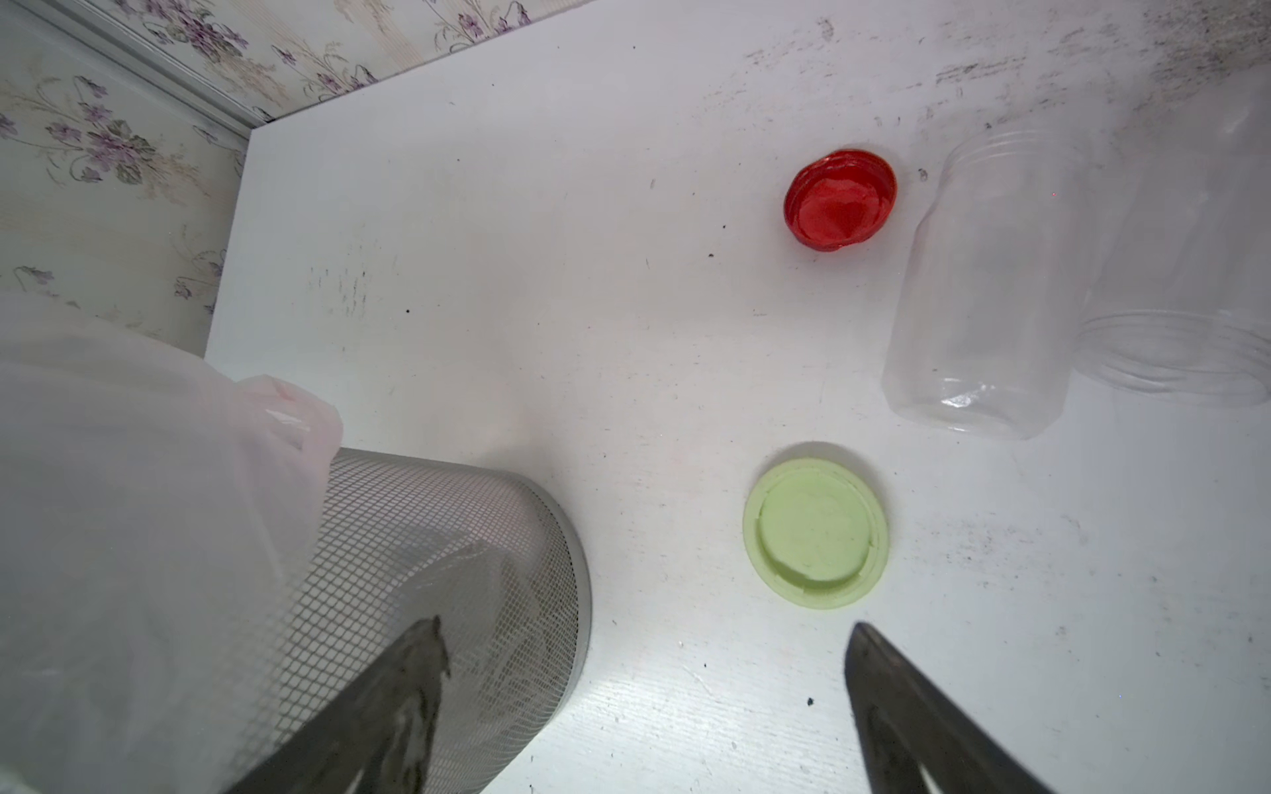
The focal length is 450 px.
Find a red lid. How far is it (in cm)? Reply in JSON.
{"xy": [841, 199], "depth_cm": 29.0}
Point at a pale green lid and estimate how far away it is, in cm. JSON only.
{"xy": [815, 533], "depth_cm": 26.3}
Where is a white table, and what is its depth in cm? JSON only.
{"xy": [550, 288], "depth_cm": 37.6}
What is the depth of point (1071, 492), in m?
0.227
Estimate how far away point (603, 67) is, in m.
0.393
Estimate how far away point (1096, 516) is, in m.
0.221
